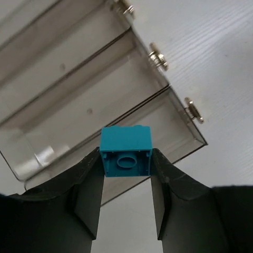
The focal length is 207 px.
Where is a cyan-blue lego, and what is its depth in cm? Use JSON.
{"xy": [126, 150], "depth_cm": 12.2}
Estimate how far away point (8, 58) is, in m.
0.329
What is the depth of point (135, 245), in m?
0.317
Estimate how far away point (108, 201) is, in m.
0.319
